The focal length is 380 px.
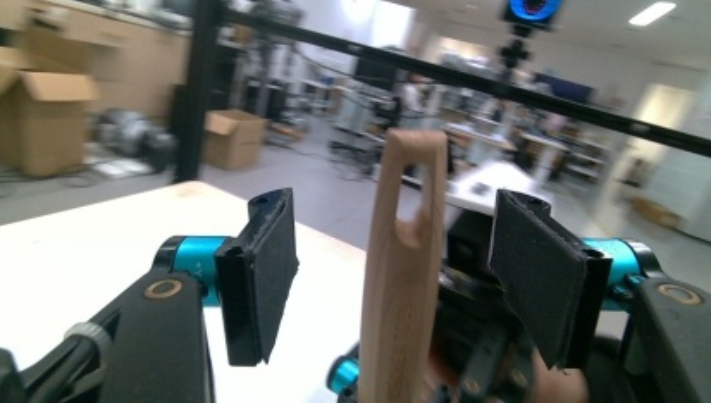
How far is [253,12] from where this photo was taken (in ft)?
4.046

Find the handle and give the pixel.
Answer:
(403, 278)

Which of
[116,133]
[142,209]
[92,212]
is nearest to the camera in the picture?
[92,212]

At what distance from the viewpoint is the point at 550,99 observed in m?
0.958

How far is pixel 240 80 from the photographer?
3.506 metres

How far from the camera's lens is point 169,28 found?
282.6cm

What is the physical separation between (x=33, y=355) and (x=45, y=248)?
0.175 metres

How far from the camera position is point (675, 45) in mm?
4470

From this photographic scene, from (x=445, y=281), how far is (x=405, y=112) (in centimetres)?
372.3

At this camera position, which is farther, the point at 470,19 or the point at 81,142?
the point at 470,19

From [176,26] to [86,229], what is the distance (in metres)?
3.031

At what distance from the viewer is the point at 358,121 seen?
13.389ft

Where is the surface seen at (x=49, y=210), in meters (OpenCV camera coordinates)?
(-1.339, 0.041, 1.628)

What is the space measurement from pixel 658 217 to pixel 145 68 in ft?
18.240

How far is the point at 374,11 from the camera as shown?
4.824 metres

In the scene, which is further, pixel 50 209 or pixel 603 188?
pixel 603 188

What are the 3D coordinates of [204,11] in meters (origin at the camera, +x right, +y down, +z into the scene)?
(-0.511, -0.642, 1.251)

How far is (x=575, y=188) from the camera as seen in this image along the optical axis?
4.914 meters
